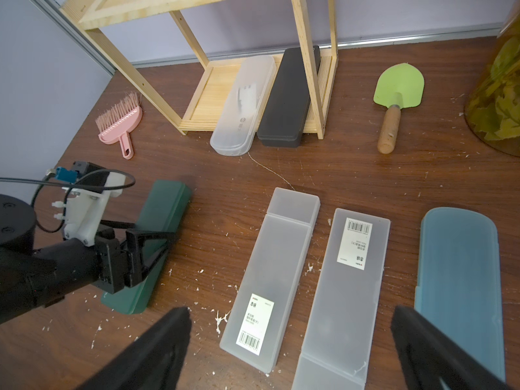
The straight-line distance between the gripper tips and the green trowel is 40.4 centimetres.
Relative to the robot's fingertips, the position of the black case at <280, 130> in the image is higher.
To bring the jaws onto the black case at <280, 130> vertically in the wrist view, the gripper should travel 1.7 centimetres up.
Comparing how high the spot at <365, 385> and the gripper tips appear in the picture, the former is lower.
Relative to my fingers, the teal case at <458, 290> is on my right.
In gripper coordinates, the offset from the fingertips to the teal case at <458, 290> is 18.9 centimetres right, 10.4 centimetres down and 10.9 centimetres forward.
